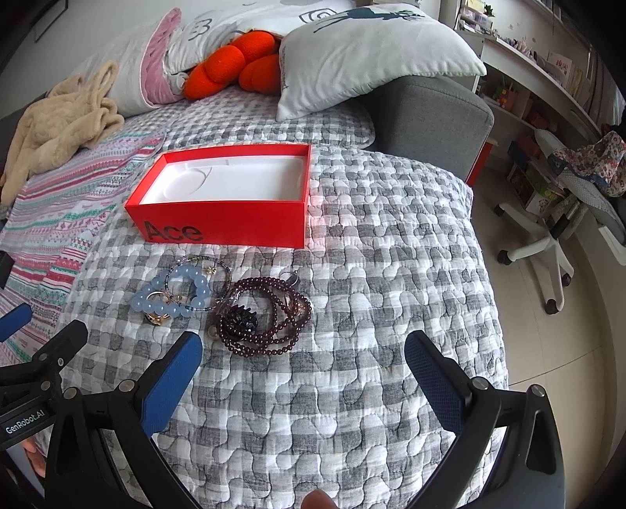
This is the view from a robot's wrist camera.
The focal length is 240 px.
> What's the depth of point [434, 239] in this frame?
about 9.2 in
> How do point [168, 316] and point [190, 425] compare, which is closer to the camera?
point [190, 425]
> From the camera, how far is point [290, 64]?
about 13.4 in
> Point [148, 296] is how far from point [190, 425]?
about 4.9 in
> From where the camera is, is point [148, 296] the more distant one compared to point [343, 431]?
yes
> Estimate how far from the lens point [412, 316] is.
about 7.4 in
